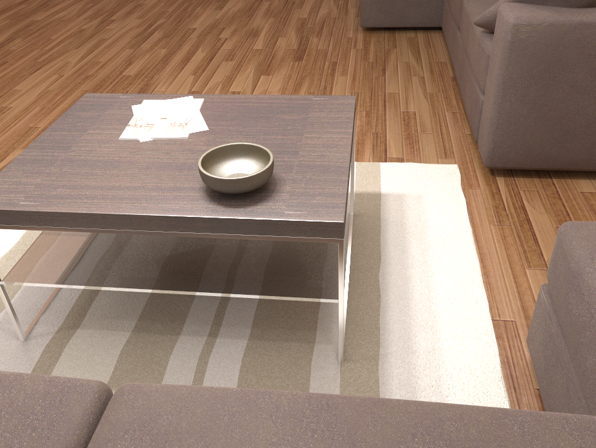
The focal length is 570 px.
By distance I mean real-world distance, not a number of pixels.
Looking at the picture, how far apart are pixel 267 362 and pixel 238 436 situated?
86cm

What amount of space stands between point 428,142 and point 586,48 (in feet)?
3.02

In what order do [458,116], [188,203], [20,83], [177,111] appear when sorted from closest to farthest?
[188,203] < [177,111] < [458,116] < [20,83]

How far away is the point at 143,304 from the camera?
2093mm

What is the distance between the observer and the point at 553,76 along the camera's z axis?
2396mm

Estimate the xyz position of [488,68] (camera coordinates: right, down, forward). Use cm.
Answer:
(88, -72, 264)

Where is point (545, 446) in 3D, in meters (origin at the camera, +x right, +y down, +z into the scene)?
(0.41, 0.37, 0.96)

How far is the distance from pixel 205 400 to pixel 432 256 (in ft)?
4.57

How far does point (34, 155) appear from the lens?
1.90 meters

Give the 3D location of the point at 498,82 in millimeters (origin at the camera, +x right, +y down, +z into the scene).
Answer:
(864, -608, 2454)

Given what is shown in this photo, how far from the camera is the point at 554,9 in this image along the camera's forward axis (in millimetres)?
2347

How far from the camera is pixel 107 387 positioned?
1.13 meters

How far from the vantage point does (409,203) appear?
256cm

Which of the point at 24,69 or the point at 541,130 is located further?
the point at 24,69

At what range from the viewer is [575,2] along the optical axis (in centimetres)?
233

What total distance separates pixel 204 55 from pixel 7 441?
3.76 meters

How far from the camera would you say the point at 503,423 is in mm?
1005

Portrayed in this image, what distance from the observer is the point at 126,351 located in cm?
190

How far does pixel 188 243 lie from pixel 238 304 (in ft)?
0.99

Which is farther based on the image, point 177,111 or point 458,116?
point 458,116

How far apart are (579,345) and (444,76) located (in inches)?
111

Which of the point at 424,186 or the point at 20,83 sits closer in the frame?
the point at 424,186

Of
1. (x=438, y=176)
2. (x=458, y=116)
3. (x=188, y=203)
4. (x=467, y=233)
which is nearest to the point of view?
(x=188, y=203)
